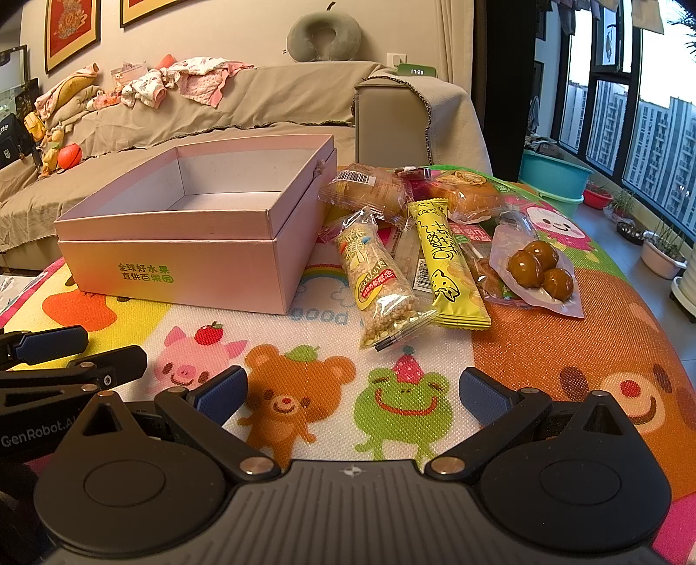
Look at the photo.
Q1. Looking at this photo, what's the depth of the spot at <172, 121>?
A1. 1247 mm

Q2. The spot at <557, 177> is it farther from camera than the spot at <593, 137>?
A2. no

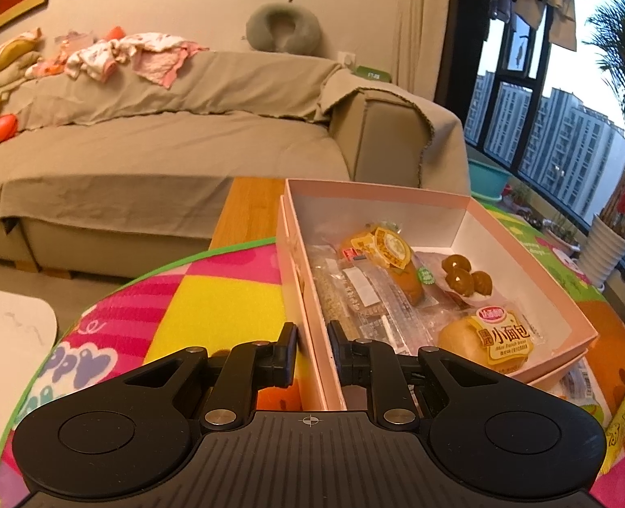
Q3. Looking at this photo, what's the depth of the spot at <180, 51>?
A3. 1039 mm

Q4. The spot at <476, 135> is it farther from camera than the spot at <400, 204>?
A4. yes

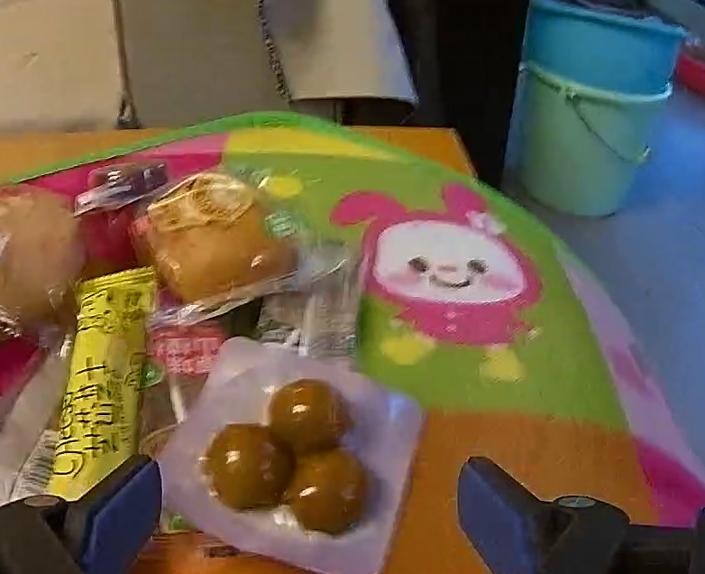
Q5. Looking at this photo, what's the depth of the spot at <44, 250>?
A5. 259 mm

Q6. The spot at <459, 201> is it farther from camera than the spot at <197, 62>?
A6. no

